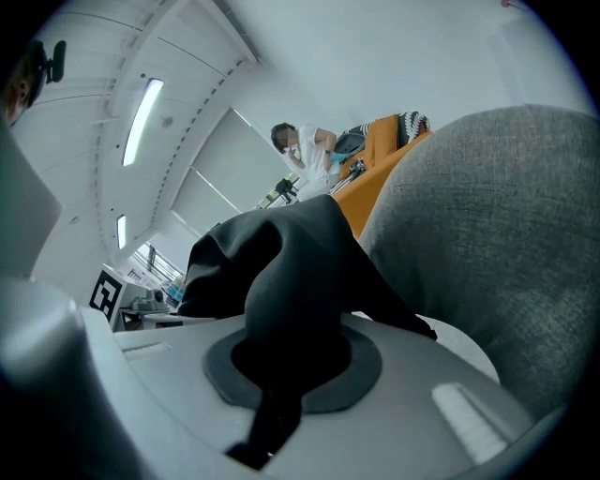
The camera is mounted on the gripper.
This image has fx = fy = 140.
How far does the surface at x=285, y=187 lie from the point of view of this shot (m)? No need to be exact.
About 2.73 metres.
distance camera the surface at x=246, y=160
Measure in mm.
About 2677 millimetres.
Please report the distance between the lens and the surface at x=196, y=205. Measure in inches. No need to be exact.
About 129 inches.
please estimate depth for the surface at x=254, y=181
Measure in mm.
About 2930 millimetres.
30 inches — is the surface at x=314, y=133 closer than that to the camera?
No.
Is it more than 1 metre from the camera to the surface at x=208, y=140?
Yes.
